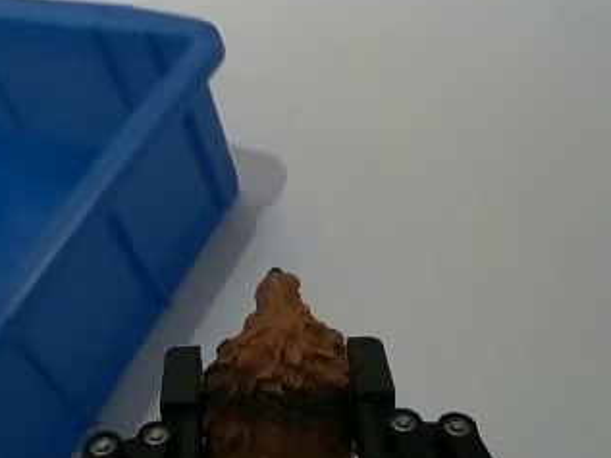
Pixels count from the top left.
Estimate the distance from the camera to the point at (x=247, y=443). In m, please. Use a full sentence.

In this image, the depth of the point at (x=247, y=443) is roughly 0.155 m.

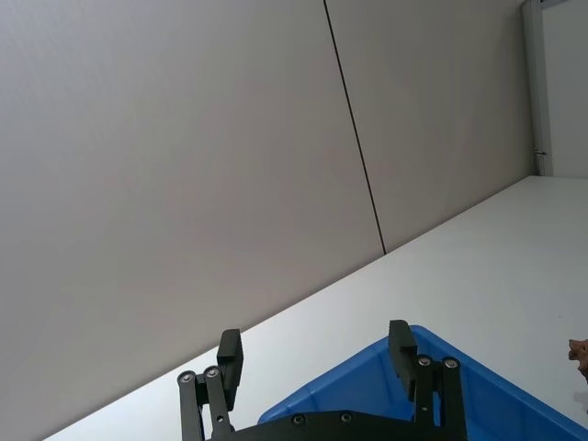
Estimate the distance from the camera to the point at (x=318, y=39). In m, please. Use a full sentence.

In this image, the depth of the point at (x=318, y=39) is roughly 0.550 m.

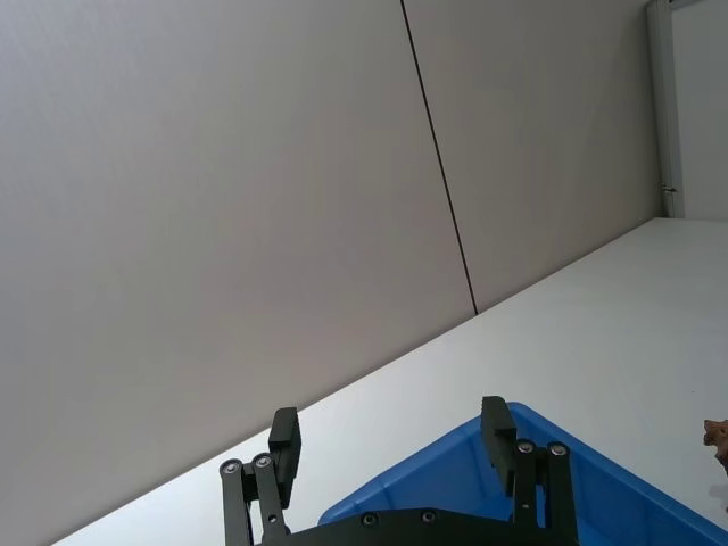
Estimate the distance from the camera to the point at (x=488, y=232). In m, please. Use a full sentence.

In this image, the depth of the point at (x=488, y=232) is roughly 0.661 m.

